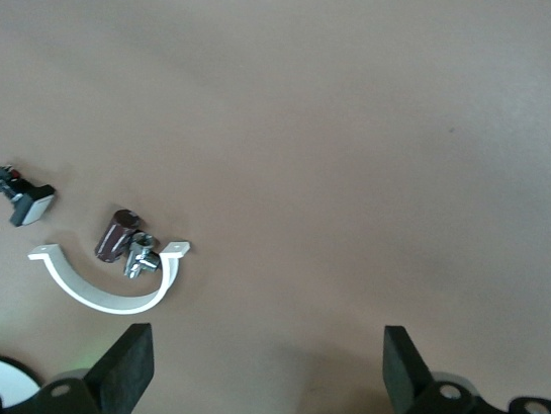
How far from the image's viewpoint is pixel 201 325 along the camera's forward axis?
0.517m

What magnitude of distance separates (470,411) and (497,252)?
36.0 centimetres

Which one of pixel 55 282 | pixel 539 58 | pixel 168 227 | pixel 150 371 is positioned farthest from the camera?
pixel 55 282

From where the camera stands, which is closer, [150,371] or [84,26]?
[150,371]

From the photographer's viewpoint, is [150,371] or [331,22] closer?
[150,371]

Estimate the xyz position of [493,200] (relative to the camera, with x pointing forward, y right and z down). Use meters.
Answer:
(0.379, 0.218, -0.006)

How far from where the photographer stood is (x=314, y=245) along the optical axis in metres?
0.435

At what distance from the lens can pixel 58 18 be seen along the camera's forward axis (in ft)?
1.213

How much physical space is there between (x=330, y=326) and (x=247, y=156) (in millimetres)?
236

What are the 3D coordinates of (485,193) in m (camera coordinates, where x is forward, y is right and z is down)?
(0.378, 0.209, -0.013)

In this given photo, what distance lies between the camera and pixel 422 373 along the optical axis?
0.115 meters

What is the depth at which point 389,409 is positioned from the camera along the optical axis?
0.534 meters

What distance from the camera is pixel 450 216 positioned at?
394 mm

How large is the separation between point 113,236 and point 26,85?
0.177 metres

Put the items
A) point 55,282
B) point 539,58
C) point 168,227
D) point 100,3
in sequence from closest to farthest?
point 539,58 → point 100,3 → point 168,227 → point 55,282

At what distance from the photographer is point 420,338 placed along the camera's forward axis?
471 millimetres

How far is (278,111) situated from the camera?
14.78 inches

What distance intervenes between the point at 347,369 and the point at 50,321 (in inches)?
16.27

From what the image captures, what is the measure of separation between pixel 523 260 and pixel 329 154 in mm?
237

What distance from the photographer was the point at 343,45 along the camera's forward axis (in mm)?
339

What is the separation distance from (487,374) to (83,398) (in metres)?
0.513

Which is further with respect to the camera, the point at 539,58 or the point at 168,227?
the point at 168,227

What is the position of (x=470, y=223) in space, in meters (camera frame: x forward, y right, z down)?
(0.394, 0.201, 0.017)
